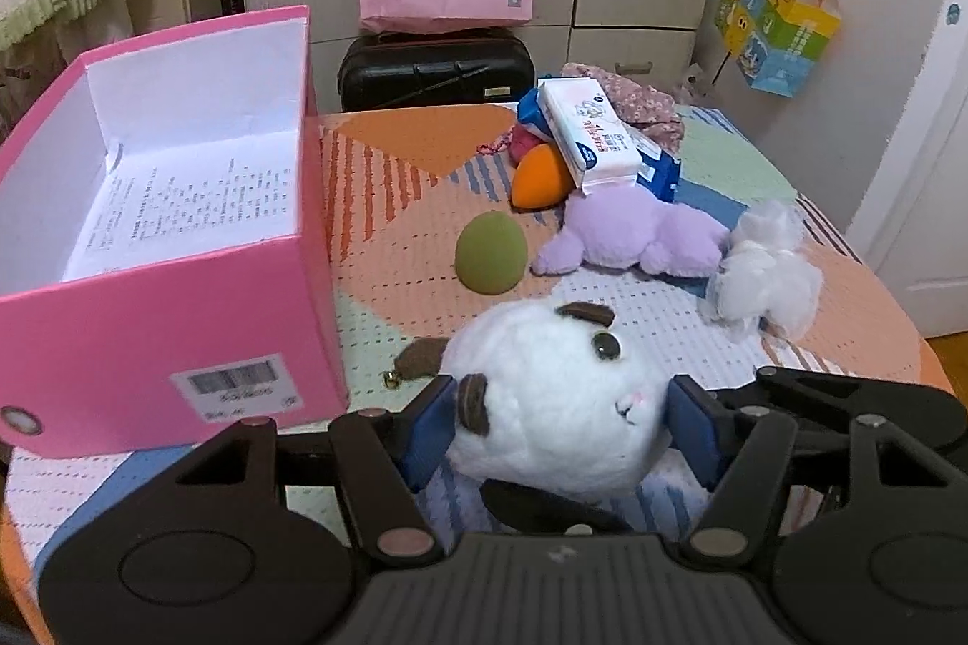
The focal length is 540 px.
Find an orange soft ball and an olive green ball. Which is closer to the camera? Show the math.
Orange soft ball: pixel (542, 181), depth ≈ 34.0 cm
Olive green ball: pixel (490, 262), depth ≈ 28.1 cm
Compare the depths: 28.1 < 34.0
Answer: olive green ball
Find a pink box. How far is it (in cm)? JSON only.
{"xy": [157, 294], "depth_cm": 14.0}
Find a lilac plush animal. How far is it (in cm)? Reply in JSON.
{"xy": [617, 227], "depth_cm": 30.0}
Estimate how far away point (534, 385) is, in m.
0.13
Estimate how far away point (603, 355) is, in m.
0.14
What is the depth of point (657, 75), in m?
1.27
